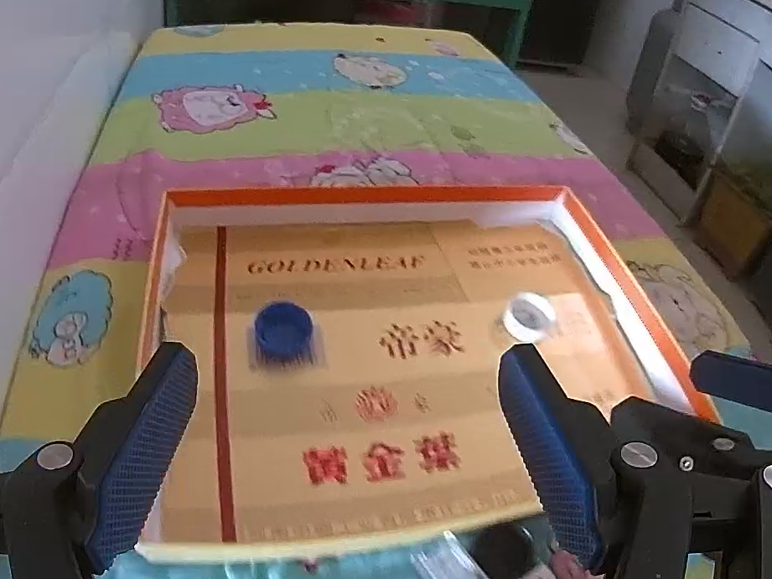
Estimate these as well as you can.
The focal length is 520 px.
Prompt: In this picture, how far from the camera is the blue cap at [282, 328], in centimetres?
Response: ~27.1 centimetres.

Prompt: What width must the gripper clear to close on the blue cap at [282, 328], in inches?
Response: ~1.2 inches.

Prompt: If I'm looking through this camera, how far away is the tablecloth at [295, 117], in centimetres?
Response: ~49.9 centimetres.

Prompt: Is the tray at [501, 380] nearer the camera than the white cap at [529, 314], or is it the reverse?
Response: The tray.

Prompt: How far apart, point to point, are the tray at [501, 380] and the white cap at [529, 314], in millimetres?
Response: ~208 millimetres.

